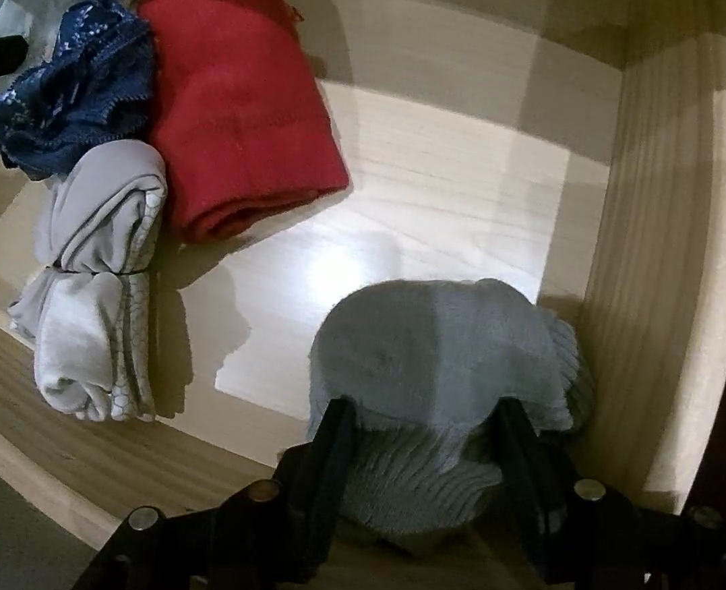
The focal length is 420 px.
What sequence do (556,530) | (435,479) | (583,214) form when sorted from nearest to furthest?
(556,530) → (435,479) → (583,214)

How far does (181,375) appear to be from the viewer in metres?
0.175

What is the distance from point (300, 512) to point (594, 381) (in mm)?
101

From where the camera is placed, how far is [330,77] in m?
0.163

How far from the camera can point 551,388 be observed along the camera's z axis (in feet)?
0.353

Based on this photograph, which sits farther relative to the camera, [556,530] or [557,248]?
[557,248]

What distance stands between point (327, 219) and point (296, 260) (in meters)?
0.021

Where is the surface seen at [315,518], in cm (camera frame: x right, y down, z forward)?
(-1.1, 4.4, 7.4)

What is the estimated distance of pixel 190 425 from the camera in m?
0.176

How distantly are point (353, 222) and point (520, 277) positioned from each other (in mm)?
69

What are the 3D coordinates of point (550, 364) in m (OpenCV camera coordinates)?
(0.054, 0.020, 0.109)

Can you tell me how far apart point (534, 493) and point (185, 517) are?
0.246 ft

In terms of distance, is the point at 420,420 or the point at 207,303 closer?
the point at 420,420

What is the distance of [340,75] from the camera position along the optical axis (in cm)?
16.2

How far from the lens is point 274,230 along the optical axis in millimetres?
166

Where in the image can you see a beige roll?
[94,281]

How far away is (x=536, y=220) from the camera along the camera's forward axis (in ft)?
0.486

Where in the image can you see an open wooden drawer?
(660, 254)

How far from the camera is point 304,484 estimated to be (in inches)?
3.13
